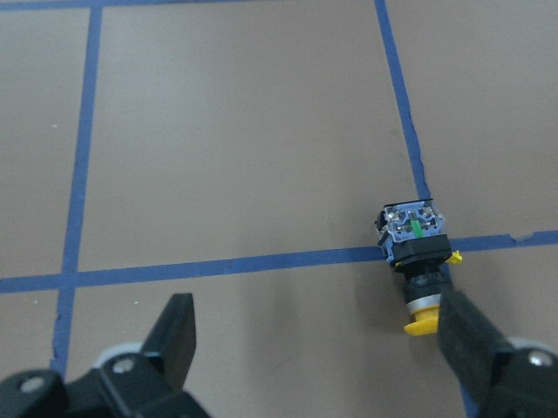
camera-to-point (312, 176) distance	294 millimetres
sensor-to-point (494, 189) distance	298 millimetres
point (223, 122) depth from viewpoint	306 millimetres
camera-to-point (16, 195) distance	276 millimetres
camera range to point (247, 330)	252 millimetres
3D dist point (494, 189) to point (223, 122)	206 millimetres
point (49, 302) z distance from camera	251 millimetres
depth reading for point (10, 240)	265 millimetres
